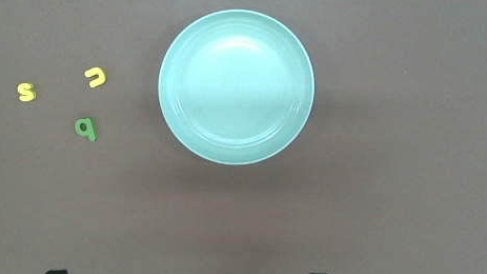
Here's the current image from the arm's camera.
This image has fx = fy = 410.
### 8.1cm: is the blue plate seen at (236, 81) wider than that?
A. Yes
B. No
A.

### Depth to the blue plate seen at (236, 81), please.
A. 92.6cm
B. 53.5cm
B.

